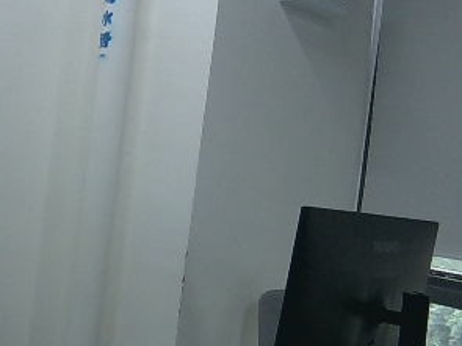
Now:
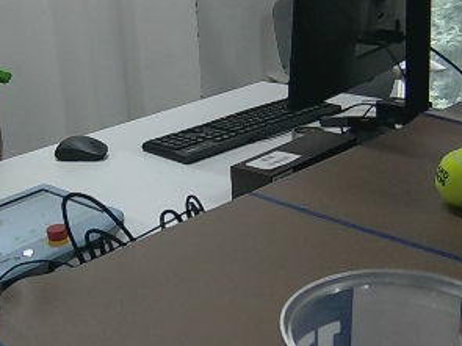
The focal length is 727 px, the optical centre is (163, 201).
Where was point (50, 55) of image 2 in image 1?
[27, 298]
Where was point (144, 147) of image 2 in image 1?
out of view
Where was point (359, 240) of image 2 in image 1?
out of view
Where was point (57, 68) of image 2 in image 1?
[30, 312]
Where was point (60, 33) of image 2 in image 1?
[42, 278]
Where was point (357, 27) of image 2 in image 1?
out of view
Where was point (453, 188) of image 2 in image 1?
out of view
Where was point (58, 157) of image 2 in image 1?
out of view
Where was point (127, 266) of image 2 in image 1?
out of view
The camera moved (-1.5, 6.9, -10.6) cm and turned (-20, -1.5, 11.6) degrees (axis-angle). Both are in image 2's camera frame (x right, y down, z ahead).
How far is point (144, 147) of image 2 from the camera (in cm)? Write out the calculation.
Same point in image 1: out of view, so can't triangulate
Depth by eye ≈ 144.5 cm
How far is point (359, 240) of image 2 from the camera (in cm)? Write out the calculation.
Same point in image 1: out of view, so can't triangulate
Depth by eye ≈ 76.7 cm
